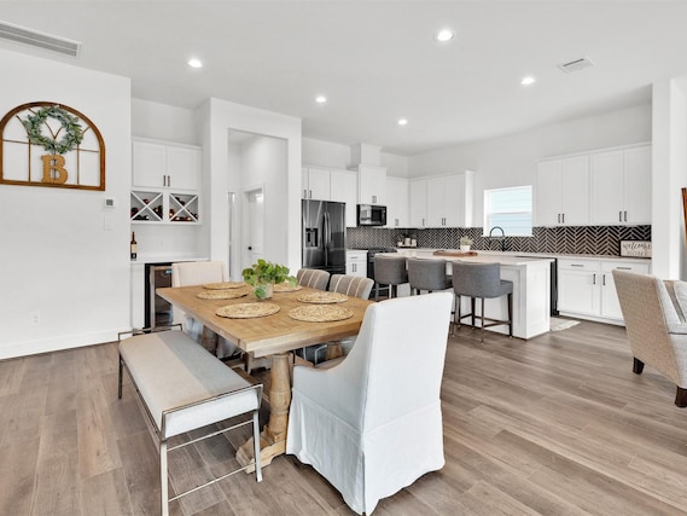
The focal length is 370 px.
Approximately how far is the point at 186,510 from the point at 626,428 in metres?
2.47

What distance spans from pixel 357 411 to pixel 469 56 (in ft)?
11.2

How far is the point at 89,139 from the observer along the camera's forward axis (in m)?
3.71

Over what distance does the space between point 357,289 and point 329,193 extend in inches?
148

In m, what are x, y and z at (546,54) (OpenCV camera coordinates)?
(1.88, -1.88, 3.51)

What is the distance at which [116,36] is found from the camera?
3.09m

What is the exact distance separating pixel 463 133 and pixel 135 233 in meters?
5.16

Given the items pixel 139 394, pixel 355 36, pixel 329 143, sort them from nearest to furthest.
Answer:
pixel 139 394 → pixel 355 36 → pixel 329 143

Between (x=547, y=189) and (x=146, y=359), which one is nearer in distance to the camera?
(x=146, y=359)

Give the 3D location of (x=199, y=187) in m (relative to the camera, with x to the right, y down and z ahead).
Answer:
(-1.88, -0.91, 4.74)

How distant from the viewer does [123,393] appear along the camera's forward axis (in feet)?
8.58

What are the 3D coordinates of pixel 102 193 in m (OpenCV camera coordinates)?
(-2.55, -0.67, 3.79)

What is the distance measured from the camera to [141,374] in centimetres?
184

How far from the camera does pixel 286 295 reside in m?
2.63

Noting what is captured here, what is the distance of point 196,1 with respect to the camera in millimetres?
2644

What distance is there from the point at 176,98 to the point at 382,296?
4.51 m

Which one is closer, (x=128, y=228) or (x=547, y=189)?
(x=128, y=228)

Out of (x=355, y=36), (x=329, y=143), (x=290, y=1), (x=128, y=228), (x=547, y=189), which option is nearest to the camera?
(x=290, y=1)

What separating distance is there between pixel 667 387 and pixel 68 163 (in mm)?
5589

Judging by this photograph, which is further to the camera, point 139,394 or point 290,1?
point 290,1

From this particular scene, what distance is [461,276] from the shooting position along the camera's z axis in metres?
3.96

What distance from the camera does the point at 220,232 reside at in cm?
449

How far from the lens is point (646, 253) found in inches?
193
